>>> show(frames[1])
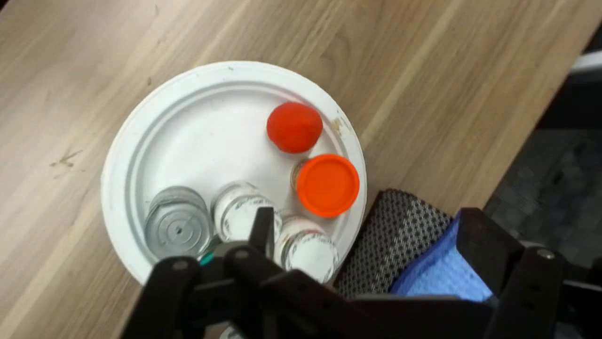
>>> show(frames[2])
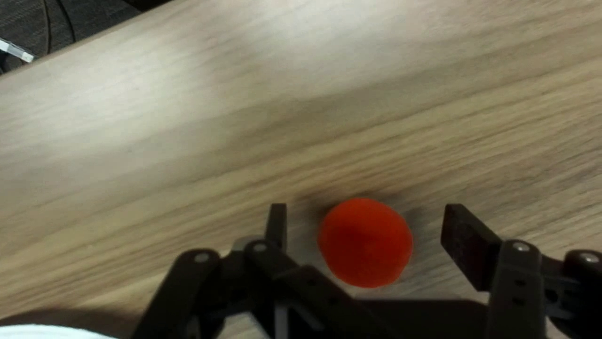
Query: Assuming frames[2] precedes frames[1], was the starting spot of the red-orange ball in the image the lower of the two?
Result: Yes.
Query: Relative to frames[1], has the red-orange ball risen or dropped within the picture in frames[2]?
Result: Dropped.
